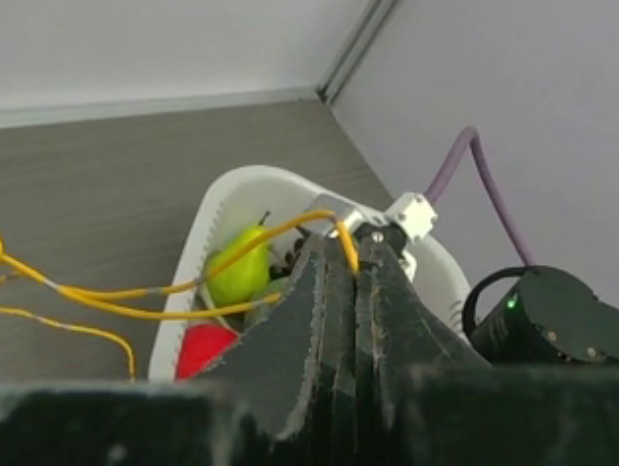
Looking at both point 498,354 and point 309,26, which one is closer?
point 498,354

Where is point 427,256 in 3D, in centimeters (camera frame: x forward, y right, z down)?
(81.4, 12.5, 2.4)

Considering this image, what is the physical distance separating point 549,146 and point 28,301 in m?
0.609

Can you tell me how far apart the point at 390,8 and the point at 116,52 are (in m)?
0.400

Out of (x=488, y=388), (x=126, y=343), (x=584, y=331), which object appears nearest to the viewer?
(x=488, y=388)

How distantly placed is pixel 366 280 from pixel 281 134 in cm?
95.9

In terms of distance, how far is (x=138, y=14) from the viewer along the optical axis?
0.869 m

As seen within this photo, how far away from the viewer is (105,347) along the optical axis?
0.751 meters

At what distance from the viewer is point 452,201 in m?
1.052

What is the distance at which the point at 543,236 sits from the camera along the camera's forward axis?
95.7 cm

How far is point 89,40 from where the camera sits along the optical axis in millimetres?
861

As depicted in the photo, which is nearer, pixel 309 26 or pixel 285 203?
pixel 285 203

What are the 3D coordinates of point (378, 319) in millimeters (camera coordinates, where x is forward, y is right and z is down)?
(102, 9, 11)

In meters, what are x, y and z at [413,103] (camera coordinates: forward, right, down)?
(1.082, 0.148, -0.185)

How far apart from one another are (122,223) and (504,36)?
515mm

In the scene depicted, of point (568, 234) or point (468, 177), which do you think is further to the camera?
point (468, 177)

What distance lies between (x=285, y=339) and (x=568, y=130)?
87.8 cm

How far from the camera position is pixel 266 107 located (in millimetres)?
1089

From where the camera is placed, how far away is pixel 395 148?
1.122 m

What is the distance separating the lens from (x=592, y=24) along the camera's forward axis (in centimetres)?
85.4

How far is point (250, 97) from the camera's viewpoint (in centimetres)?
108.8

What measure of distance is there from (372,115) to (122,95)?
0.373 m

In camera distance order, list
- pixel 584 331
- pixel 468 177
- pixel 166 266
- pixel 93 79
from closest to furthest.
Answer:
pixel 584 331 < pixel 166 266 < pixel 93 79 < pixel 468 177
